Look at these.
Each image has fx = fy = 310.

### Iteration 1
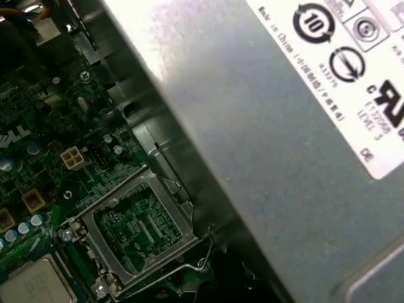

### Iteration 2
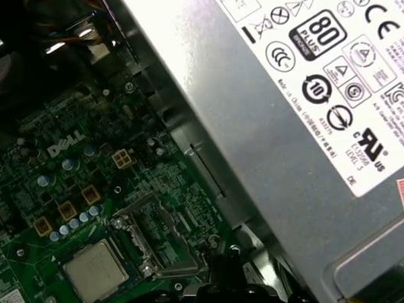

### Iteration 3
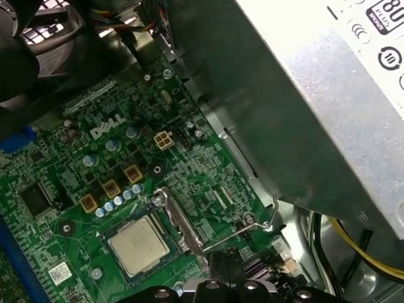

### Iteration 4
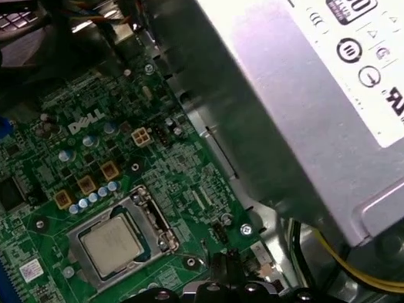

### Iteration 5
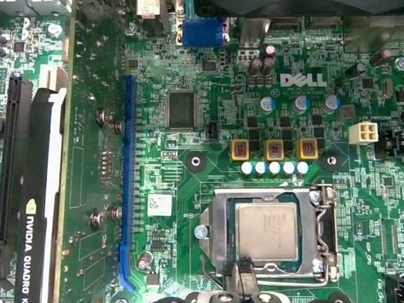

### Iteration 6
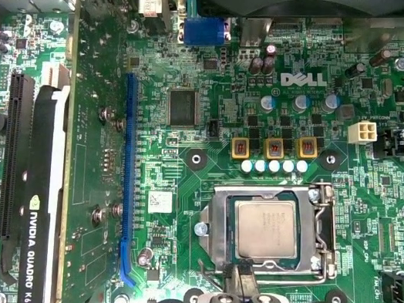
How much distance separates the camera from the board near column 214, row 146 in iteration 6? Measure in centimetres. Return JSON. {"estimate_cm": 17.2}
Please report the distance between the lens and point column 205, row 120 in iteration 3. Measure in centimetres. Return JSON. {"estimate_cm": 22.3}
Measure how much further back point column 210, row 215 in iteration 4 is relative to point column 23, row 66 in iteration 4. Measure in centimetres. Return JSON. {"estimate_cm": 5.5}
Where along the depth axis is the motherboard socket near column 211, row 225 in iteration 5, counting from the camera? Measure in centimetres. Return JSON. {"estimate_cm": 16.4}
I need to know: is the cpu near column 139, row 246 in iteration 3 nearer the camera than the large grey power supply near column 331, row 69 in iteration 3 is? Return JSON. {"estimate": false}
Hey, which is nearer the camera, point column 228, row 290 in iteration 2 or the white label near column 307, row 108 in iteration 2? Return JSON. {"estimate": "white label near column 307, row 108 in iteration 2"}
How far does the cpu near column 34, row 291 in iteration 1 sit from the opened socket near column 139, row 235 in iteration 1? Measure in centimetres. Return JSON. {"estimate_cm": 6.1}
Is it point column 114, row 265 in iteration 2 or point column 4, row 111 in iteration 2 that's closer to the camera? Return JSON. {"estimate": "point column 4, row 111 in iteration 2"}
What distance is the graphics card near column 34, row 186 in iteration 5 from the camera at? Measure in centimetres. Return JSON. {"estimate_cm": 9.9}
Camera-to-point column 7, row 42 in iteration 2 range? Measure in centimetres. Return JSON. {"estimate_cm": 13.4}
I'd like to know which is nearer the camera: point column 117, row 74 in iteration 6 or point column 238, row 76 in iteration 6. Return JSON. {"estimate": "point column 117, row 74 in iteration 6"}
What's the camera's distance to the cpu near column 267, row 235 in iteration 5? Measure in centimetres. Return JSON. {"estimate_cm": 15.9}
